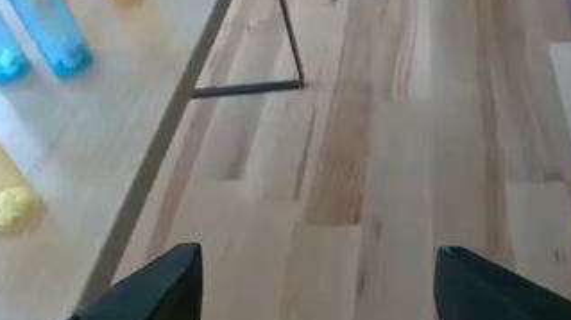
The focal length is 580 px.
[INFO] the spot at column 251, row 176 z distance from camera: 42.8 cm
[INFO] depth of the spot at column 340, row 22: 54.9 cm
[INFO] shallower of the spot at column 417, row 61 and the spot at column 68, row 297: the spot at column 68, row 297
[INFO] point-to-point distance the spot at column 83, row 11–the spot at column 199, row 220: 15.7 cm
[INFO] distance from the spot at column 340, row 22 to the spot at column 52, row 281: 41.3 cm
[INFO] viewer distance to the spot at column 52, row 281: 19.7 cm
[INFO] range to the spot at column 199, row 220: 40.7 cm
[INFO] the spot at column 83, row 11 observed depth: 34.7 cm
